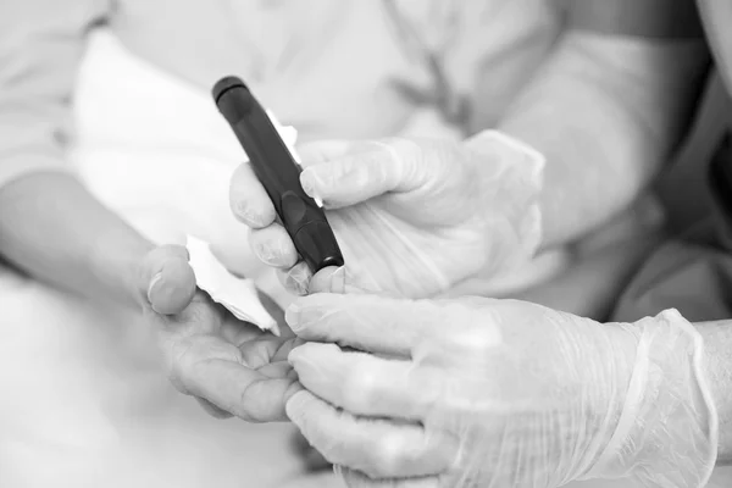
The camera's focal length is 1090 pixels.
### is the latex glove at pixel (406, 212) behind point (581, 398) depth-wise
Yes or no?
Yes

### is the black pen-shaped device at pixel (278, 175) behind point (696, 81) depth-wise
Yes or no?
No

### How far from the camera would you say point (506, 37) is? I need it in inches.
26.2 inches

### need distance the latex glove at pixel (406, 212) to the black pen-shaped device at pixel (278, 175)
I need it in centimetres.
7.9 centimetres

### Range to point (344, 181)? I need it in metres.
0.508 metres

